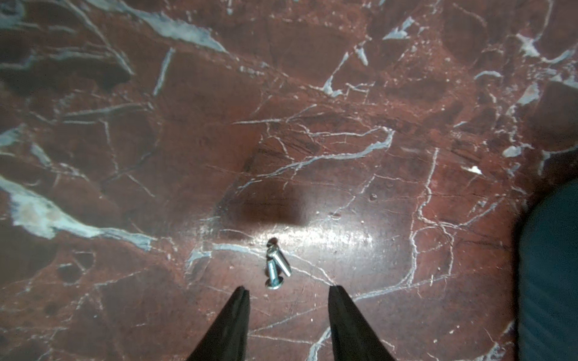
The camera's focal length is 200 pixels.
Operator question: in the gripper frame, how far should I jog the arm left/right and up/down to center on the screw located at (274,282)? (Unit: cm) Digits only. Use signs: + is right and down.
(-0.9, 2.4)
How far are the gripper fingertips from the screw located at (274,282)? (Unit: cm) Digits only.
3.6
